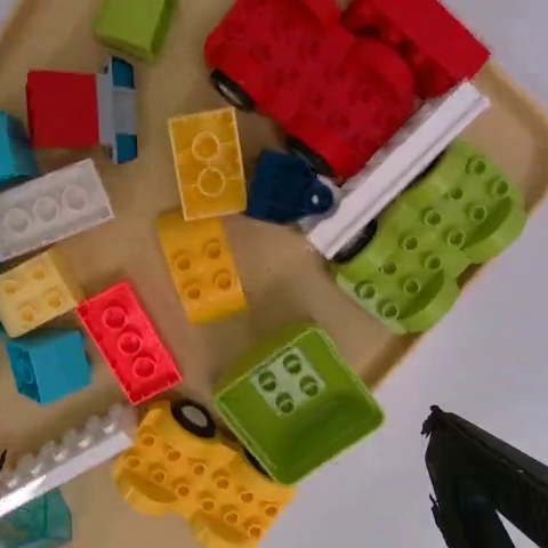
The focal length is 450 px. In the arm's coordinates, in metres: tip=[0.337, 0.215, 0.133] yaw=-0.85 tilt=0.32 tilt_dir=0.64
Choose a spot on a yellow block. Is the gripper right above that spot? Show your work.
Yellow block: at (204, 137)
Going straight down, the gripper lands at: (206, 307)
Gap right in the picture ≈ 0.000 m
Gap up in the picture ≈ 0.084 m
Picture right, in the arm's axes = (cos(yaw), sin(yaw)) = (cos(-0.85), sin(-0.85)) = (0.660, -0.751)
Picture up, in the arm's axes = (-sin(yaw), cos(yaw)) = (0.751, 0.660)
Move = gap right * picture right + gap up * picture up = 0.000 * (0.660, -0.751) + 0.084 * (0.751, 0.660) = (0.063, 0.055) m
Target = tip + move = (0.337, 0.215) + (0.063, 0.055) = (0.400, 0.270) m
Length of the move = sqrt(0.063^2 + 0.055^2) = 0.084 m
Lined up (within 0.02 m)? 0.084 >= 0.02, so no
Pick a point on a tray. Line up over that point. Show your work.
Tray: at (47, 34)
Going straight down, the gripper lands at: (206, 307)
Gap right in the picture ≈ -0.078 m
Gap up in the picture ≈ 0.137 m
Picture right, in the arm's axes = (cos(yaw), sin(yaw)) = (cos(-0.85), sin(-0.85)) = (0.660, -0.751)
Picture up, in the arm's axes = (-sin(yaw), cos(yaw)) = (0.751, 0.660)
Move = gap right * picture right + gap up * picture up = -0.078 * (0.660, -0.751) + 0.137 * (0.751, 0.660) = (0.051, 0.149) m
Target = tip + move = (0.337, 0.215) + (0.051, 0.149) = (0.388, 0.364) m
Length of the move = sqrt(0.051^2 + 0.149^2) = 0.157 m
Lined up already (within 0.02 m)? 0.157 >= 0.02, so no
